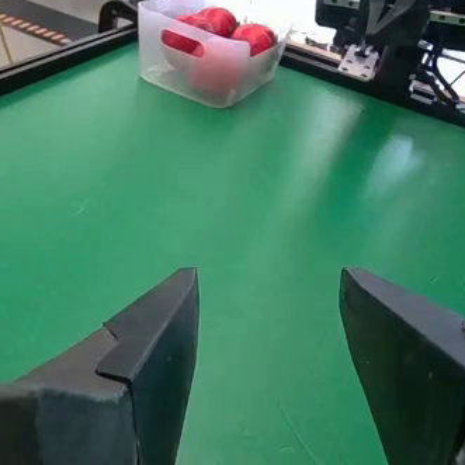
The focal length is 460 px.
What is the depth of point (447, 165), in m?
0.542
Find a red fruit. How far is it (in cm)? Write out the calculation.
Pixel: (219, 16)
Endpoints: (208, 7), (231, 31)
Apparent size = sqrt((231 - 208)**2 + (31 - 7)**2) = 33 px
Physical size ~ 4.6 cm
Depth = focal length * physical size / apparent size = 460 * 4.6 / 33 = 64.1 cm
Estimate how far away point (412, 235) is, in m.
0.405
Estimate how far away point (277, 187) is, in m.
0.421
